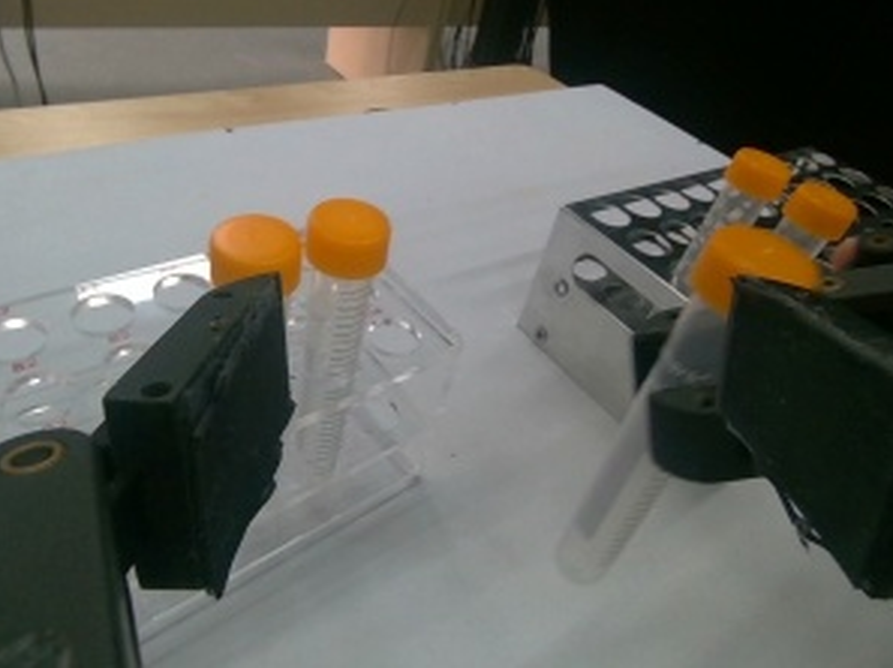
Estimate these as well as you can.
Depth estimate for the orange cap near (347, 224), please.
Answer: 0.161 m
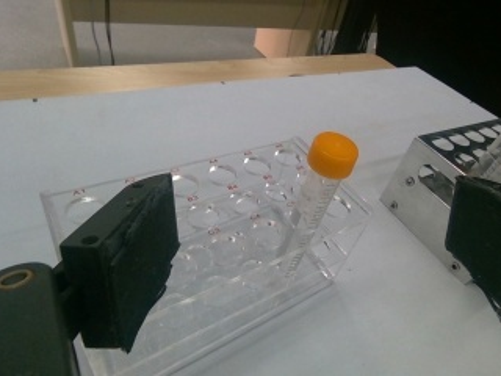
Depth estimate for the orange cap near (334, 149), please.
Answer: 0.147 m
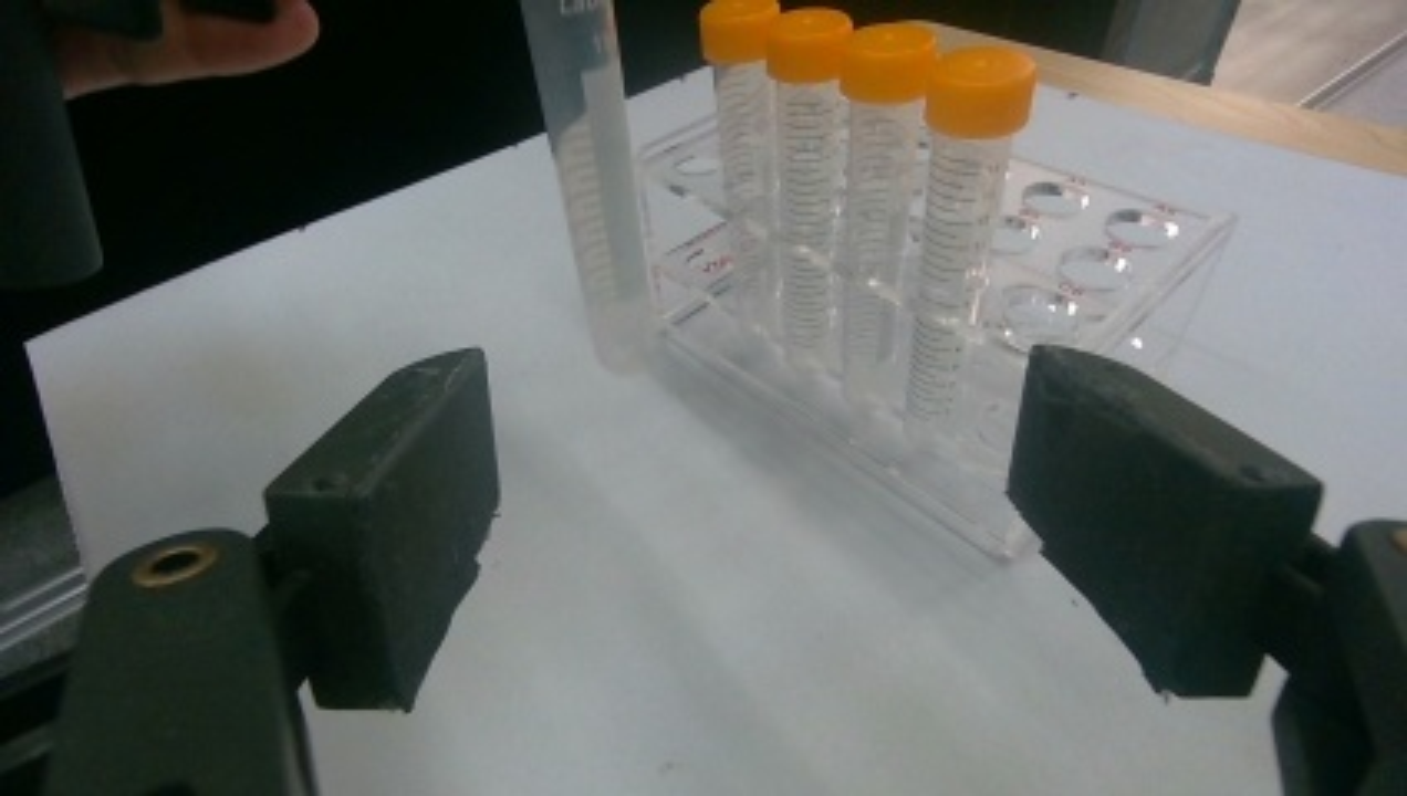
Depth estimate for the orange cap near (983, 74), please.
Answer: 0.141 m
